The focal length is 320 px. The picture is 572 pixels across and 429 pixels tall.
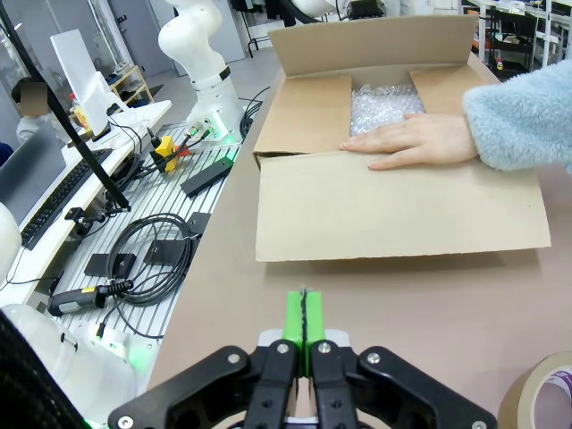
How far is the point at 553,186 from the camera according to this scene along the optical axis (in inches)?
14.46

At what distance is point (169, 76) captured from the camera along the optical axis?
4.232 m

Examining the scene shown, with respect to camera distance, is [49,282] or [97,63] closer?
[49,282]

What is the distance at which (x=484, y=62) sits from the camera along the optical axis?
239.8 cm

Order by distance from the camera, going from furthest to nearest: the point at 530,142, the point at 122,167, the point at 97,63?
the point at 97,63 → the point at 122,167 → the point at 530,142

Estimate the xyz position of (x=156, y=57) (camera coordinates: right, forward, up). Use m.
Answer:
(-1.967, 4.103, 2.494)

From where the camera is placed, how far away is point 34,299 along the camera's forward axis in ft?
2.165

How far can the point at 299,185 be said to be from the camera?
1.170ft

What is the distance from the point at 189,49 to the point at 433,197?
27.39 inches

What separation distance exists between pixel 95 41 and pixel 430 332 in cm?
385.9

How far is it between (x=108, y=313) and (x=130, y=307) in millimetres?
57

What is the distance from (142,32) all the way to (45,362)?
4.909 metres

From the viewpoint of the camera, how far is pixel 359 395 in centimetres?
9.6

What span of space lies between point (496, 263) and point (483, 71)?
1.973ft

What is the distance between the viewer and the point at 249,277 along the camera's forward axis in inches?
15.68

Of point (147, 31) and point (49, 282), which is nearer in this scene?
point (49, 282)

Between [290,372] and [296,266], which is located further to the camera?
[296,266]

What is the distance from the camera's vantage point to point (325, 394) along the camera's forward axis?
0.083m

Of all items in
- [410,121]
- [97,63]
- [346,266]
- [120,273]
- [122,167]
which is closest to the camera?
[410,121]

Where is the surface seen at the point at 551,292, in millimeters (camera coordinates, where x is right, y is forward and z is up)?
(310, 274, -82)

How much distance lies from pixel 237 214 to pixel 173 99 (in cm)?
351.7

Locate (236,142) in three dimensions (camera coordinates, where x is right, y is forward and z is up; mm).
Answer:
(-147, 901, 233)

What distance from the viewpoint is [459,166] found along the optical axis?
0.309m
